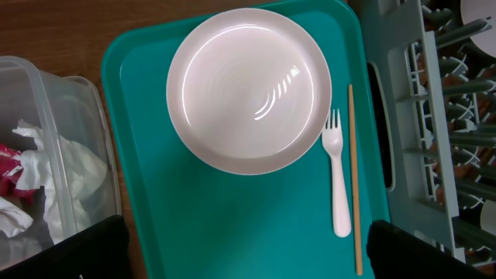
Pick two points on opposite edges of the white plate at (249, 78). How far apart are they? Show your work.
Real size ≈ 18.6 cm
Edge pixels: (167, 91), (330, 91)
Apparent size = 330 - 167 = 163 px
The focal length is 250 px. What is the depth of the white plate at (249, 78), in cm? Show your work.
Depth = focal length · real size / apparent size = 250 · 18.6 / 163 = 28.5 cm
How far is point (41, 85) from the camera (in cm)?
20.1
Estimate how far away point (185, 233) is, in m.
0.314
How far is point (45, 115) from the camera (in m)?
0.202
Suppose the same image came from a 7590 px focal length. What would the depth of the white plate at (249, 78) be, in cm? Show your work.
Depth = focal length · real size / apparent size = 7590 · 18.6 / 163 = 866.1 cm
